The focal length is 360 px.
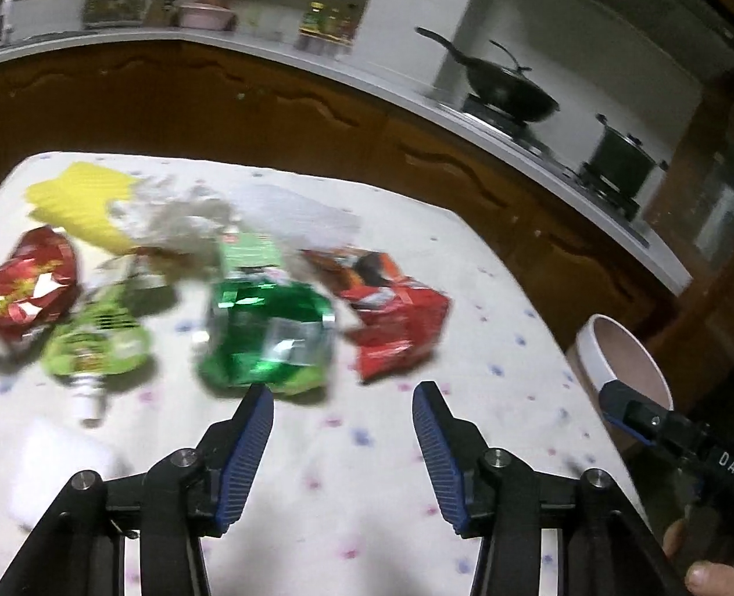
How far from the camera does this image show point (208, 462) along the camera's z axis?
0.07 meters

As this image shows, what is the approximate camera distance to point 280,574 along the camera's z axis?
0.13 meters

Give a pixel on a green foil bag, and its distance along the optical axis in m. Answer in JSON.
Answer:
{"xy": [270, 343], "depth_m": 0.206}

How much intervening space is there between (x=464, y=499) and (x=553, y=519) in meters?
0.03

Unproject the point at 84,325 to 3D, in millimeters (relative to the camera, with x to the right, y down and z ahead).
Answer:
(-161, 15, 159)

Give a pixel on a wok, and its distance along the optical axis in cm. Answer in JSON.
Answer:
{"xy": [508, 87], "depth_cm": 84.5}

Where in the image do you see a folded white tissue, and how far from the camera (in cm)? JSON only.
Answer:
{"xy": [55, 470], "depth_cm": 10.5}

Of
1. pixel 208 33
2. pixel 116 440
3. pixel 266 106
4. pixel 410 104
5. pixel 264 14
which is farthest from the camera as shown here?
pixel 264 14

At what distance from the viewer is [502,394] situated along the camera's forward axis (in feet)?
0.95

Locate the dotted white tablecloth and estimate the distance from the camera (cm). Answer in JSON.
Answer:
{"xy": [357, 528], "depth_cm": 16.8}

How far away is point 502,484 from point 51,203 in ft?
1.23

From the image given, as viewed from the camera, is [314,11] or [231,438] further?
[314,11]

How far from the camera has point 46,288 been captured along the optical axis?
15.8 cm

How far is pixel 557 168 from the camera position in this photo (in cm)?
80.9

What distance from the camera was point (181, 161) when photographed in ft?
1.27

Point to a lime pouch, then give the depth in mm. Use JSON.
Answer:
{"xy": [93, 343], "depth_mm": 158}

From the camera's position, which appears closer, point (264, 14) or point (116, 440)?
point (116, 440)

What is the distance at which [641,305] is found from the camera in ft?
2.47

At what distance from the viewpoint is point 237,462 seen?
79 mm

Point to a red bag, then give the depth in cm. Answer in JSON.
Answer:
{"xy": [398, 319], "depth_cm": 24.8}

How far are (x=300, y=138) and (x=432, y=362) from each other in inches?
35.09

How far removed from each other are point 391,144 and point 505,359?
71.9 cm

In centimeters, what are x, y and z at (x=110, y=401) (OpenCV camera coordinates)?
(-14.6, 6.0, 16.1)
